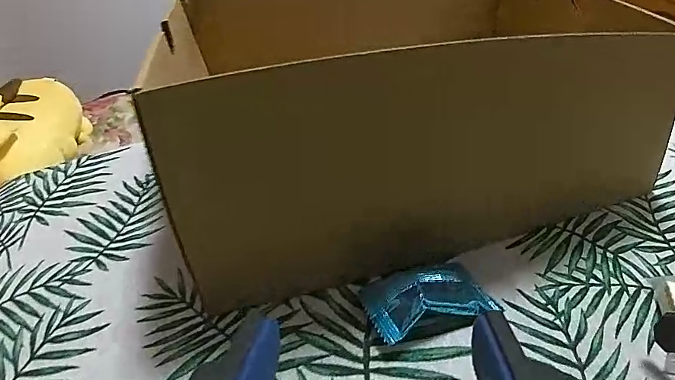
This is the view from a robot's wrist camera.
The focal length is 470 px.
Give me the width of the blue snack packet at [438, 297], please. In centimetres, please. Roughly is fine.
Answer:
3cm
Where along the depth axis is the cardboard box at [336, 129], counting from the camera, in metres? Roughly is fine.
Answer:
0.19m
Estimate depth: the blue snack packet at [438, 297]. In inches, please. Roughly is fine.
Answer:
8in
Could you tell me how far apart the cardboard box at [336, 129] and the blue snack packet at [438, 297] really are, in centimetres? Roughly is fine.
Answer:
9cm
